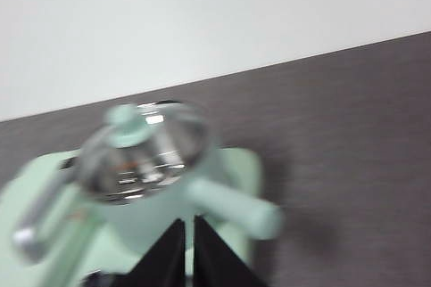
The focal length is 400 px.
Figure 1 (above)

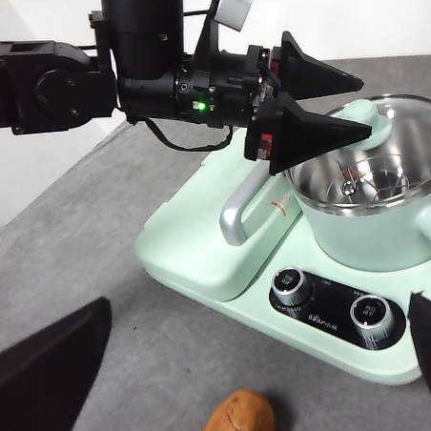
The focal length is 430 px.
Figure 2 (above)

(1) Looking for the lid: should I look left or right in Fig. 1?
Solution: left
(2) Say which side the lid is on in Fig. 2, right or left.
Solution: right
